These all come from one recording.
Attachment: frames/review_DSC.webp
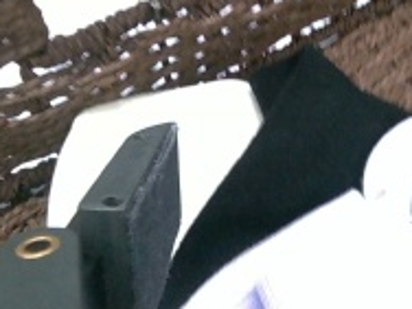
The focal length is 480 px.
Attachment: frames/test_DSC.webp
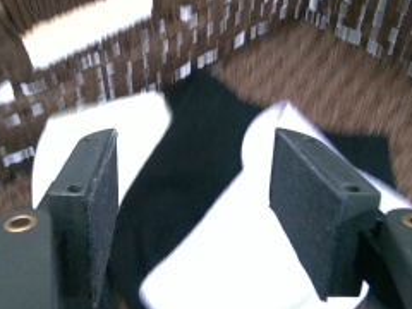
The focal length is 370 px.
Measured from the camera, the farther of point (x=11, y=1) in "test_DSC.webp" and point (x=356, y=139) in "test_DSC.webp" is point (x=356, y=139) in "test_DSC.webp".
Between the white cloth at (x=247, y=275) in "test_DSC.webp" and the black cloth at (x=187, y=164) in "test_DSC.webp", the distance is 5.8 cm.
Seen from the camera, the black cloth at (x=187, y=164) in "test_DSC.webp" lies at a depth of 18.6 cm.
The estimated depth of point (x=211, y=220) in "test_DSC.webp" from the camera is 17.9 cm.
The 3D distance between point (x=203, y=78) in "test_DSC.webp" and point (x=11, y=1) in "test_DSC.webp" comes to 10.1 cm.
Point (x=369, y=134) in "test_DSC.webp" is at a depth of 23.0 cm.
